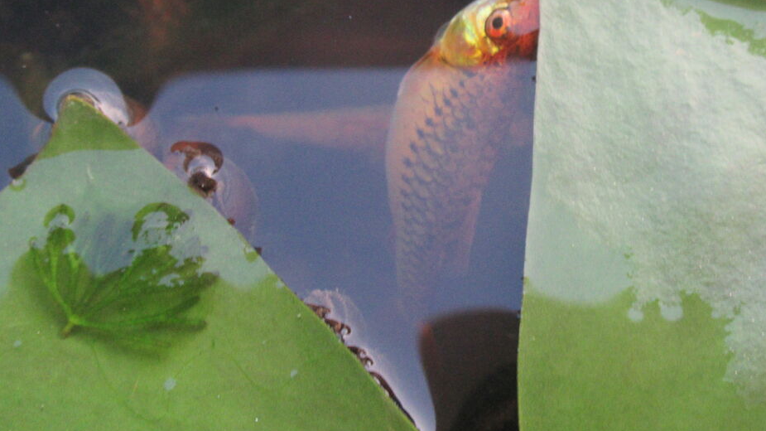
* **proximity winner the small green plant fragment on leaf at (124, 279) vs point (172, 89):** small green plant fragment on leaf at (124, 279)
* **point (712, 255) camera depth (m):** 0.198
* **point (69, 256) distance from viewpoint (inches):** 8.2
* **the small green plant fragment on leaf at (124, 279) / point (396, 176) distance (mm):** 98
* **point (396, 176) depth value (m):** 0.287
